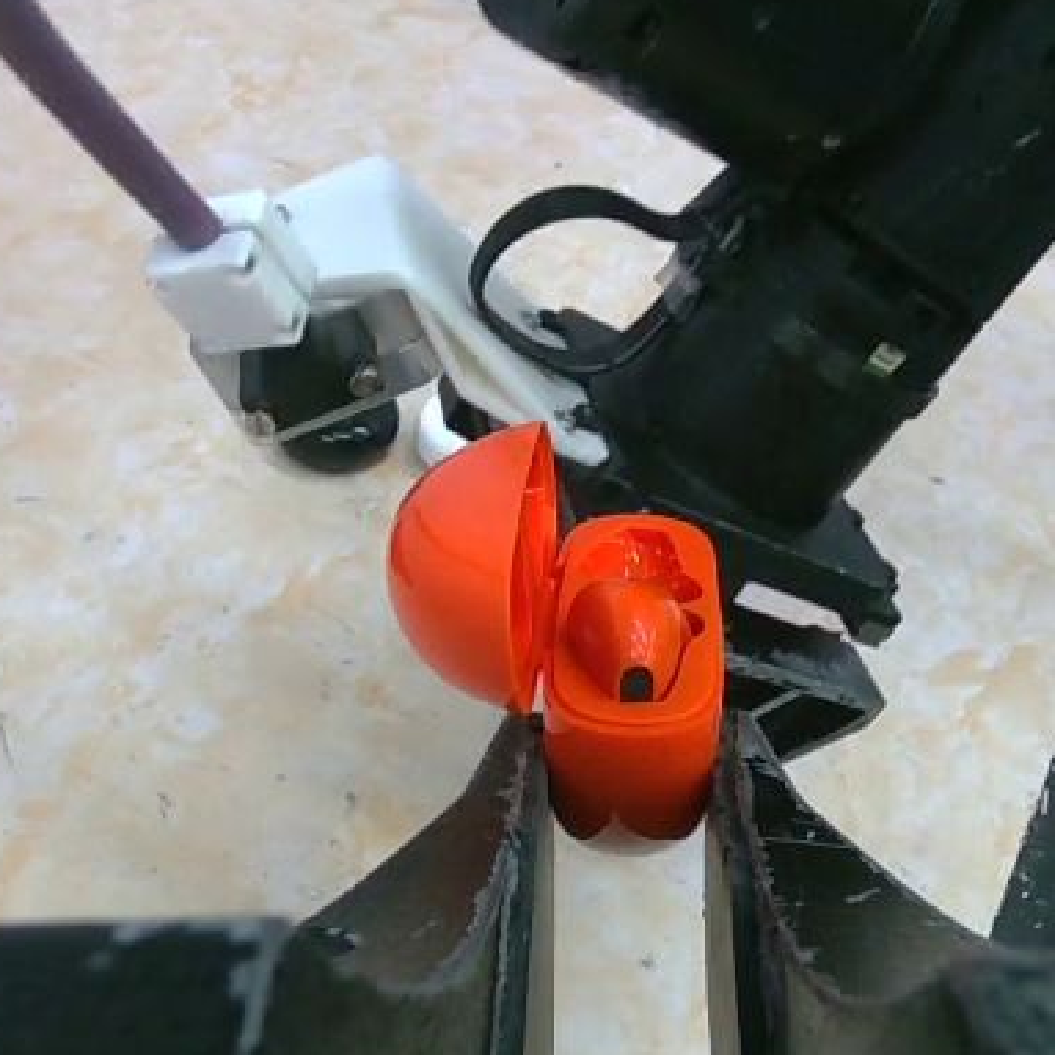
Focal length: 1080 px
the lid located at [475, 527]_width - 0.7 in.
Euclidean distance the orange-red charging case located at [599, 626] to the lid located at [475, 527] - 0.7 in.
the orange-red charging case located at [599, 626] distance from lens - 4.6 in.
